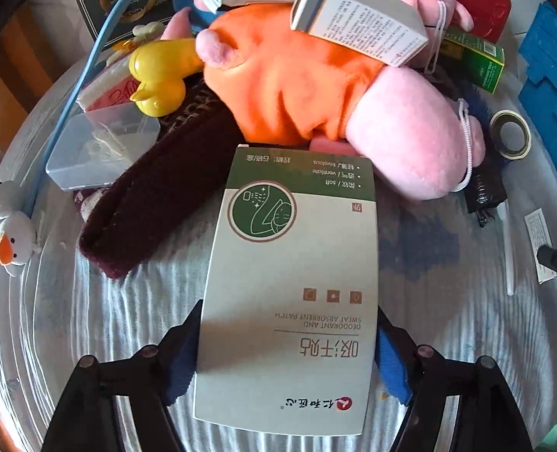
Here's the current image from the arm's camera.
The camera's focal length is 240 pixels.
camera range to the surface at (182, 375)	0.071m
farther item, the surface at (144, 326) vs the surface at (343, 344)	the surface at (144, 326)
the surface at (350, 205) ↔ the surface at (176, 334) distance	0.097m
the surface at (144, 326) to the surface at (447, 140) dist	0.210m
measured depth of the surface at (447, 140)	0.092m
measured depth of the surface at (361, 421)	0.069m
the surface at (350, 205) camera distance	0.109m
